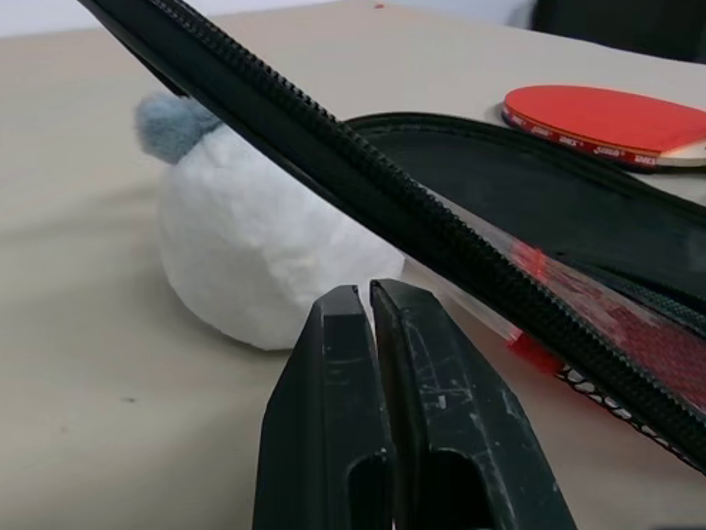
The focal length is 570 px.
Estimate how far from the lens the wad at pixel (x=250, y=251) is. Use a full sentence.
From the lens, the wad at pixel (x=250, y=251) is about 14.8 centimetres away.
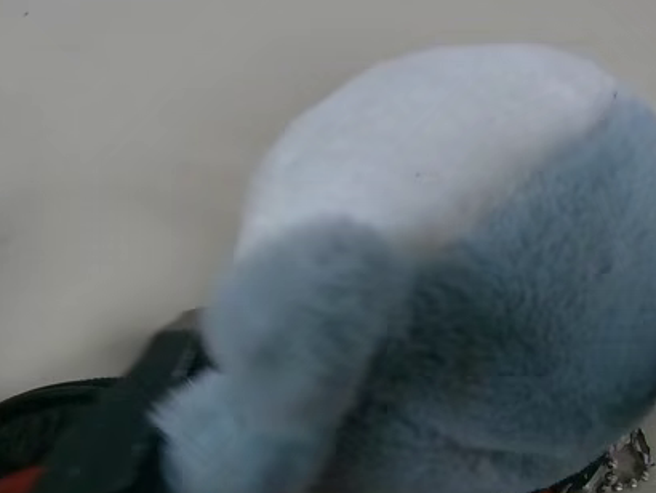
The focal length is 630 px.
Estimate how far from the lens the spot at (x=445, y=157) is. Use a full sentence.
From the lens, the spot at (x=445, y=157) is about 6.9 centimetres away.
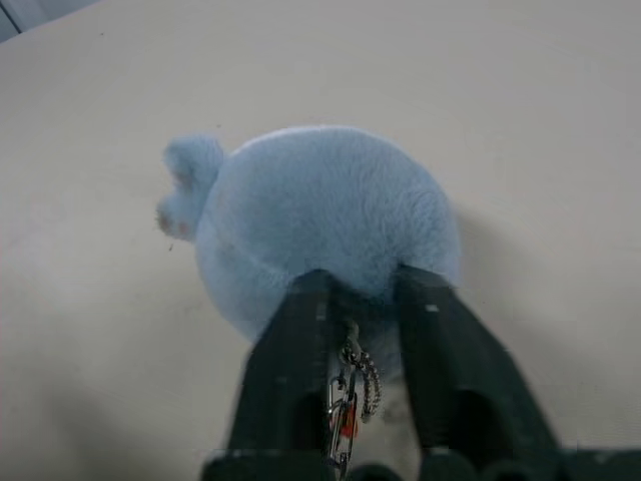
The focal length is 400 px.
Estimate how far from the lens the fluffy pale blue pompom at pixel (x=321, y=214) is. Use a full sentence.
From the lens, the fluffy pale blue pompom at pixel (x=321, y=214) is about 9.7 centimetres away.
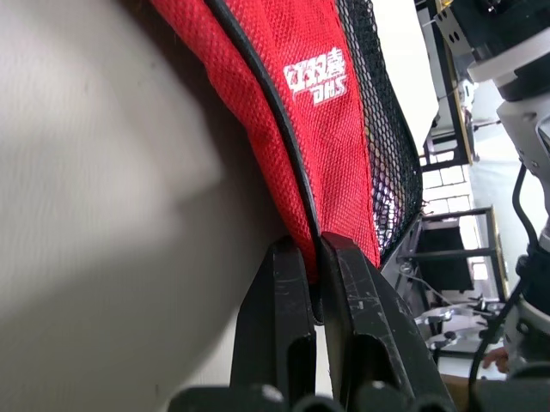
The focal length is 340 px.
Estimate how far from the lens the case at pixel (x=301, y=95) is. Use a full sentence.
From the lens, the case at pixel (x=301, y=95) is about 10.4 centimetres away.
